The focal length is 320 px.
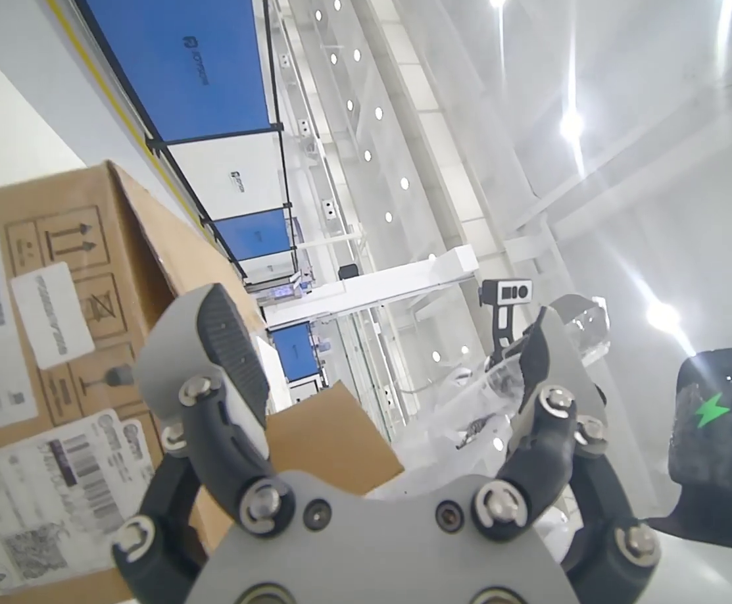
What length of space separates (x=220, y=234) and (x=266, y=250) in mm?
997

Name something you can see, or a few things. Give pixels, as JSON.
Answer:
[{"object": "box", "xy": [52, 341]}]

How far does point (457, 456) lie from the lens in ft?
1.536

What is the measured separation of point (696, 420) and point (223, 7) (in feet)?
9.197

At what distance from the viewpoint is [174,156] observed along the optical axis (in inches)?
112.96

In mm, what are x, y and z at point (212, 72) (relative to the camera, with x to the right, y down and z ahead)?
(-1122, -1669, 2222)

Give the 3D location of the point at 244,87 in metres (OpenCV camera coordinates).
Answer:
(-0.958, -1.682, 2.418)

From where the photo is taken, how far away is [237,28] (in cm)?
197.9

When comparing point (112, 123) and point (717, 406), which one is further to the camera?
point (112, 123)

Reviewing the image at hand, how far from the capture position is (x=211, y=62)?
84.65 inches

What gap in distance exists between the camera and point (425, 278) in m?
7.724

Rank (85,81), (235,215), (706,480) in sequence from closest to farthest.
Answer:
(706,480), (85,81), (235,215)

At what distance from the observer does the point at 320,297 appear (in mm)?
7351

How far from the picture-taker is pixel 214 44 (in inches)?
80.18

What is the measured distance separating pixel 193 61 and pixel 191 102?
351mm

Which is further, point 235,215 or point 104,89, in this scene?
point 235,215

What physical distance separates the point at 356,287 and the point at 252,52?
548.7 centimetres

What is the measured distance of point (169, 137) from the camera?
2651 mm
